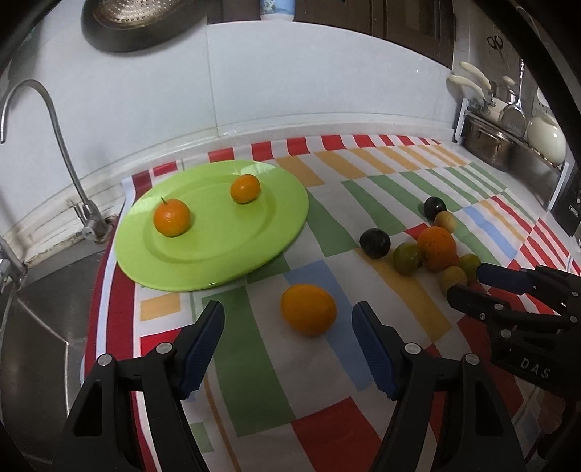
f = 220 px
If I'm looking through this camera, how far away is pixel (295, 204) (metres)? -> about 0.225 metres
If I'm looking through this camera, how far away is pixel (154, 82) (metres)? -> about 0.220 metres
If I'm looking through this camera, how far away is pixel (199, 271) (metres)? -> about 0.169 metres
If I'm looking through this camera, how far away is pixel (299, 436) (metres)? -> about 0.095 metres
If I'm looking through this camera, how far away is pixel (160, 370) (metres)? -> about 0.059 metres
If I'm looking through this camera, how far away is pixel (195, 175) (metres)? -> about 0.284 metres
